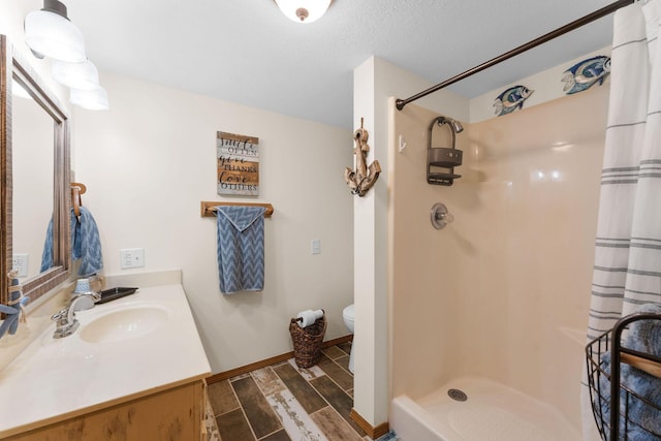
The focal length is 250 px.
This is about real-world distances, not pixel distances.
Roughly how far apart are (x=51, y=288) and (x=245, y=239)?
105 cm

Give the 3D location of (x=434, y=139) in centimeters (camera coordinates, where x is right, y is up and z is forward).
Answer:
(71, 55, 170)

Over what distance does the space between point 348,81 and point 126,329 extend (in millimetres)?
1968

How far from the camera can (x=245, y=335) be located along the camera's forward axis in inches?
81.4

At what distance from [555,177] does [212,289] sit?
2.51m

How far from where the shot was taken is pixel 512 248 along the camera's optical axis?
178cm

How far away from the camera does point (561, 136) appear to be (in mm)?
1545

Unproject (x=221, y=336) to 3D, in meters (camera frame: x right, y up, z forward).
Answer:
(-0.86, -0.92, 1.97)

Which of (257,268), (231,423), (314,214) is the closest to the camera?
(231,423)

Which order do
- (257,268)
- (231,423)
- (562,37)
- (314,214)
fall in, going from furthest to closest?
(314,214) > (257,268) > (231,423) > (562,37)

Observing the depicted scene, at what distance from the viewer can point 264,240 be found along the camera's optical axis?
2137 millimetres

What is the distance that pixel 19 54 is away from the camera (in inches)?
33.8

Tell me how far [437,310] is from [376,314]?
534 mm

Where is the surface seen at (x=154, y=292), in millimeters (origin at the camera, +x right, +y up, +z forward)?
(-1093, -449, 1543)

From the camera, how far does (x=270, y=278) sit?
2180 millimetres

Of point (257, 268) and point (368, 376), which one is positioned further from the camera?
point (257, 268)

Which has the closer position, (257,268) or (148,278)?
(148,278)

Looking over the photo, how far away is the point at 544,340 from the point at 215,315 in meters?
2.31

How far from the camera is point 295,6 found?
104cm

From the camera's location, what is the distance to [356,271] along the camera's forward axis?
1578 mm

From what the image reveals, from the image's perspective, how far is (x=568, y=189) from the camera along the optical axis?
1528 millimetres

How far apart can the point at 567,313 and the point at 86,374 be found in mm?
2316
